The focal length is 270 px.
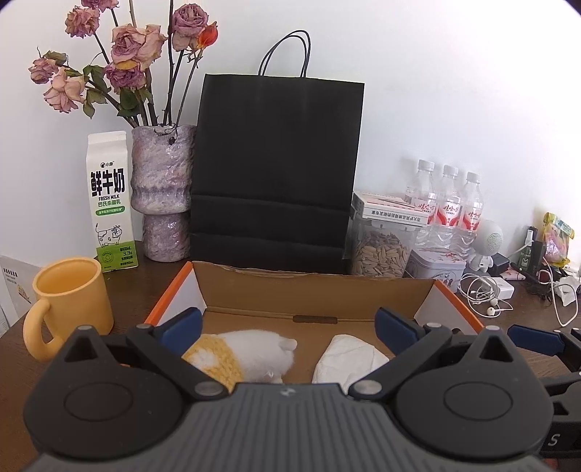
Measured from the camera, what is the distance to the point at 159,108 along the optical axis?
43.8cm

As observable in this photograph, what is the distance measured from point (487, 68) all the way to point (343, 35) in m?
0.353

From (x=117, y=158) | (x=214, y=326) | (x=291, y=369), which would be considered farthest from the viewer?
(x=117, y=158)

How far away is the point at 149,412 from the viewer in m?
0.045

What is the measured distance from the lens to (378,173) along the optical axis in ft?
1.643

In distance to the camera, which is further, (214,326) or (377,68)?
(377,68)

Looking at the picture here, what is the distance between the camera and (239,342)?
22.4cm

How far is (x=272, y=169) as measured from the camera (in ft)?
1.304

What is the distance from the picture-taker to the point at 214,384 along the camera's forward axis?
0.060 meters

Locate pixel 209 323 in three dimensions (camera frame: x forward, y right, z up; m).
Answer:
(0.313, -0.097, -0.099)

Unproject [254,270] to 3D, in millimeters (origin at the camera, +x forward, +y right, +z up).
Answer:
(318, -40, -33)

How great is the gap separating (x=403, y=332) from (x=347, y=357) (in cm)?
18.0

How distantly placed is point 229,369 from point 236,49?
523mm

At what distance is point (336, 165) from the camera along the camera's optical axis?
1.263 ft

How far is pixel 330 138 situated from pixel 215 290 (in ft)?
0.869

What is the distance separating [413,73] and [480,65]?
0.645ft

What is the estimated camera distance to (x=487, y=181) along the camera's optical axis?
49.2 centimetres

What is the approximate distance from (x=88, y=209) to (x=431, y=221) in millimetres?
771

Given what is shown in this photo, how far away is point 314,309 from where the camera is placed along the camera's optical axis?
0.339m

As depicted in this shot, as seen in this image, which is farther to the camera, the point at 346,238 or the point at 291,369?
the point at 346,238

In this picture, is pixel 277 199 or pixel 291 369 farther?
pixel 277 199

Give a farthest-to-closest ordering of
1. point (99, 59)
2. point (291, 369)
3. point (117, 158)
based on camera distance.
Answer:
point (99, 59) → point (117, 158) → point (291, 369)

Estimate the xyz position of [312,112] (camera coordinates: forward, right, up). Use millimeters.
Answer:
(366, 35, 192)
